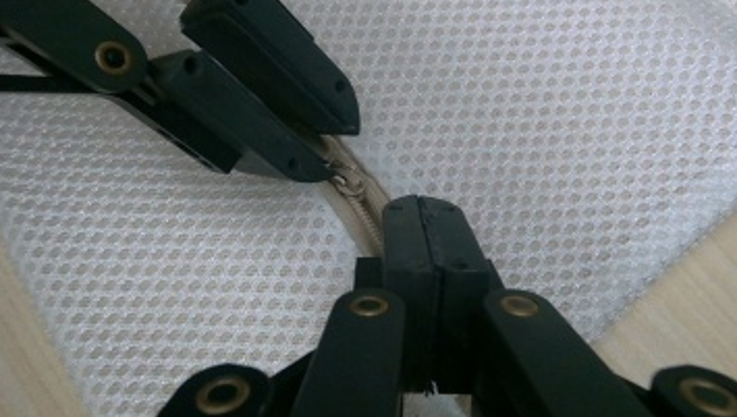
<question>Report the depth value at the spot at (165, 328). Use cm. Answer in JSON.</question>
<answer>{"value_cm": 10.1}</answer>
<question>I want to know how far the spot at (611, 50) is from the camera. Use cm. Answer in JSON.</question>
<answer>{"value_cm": 12.6}</answer>
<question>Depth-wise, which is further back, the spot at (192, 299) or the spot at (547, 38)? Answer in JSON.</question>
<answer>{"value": "spot at (547, 38)"}</answer>
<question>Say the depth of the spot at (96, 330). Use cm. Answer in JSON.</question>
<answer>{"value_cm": 10.1}</answer>
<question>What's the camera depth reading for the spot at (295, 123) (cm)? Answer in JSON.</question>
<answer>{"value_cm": 10.9}</answer>
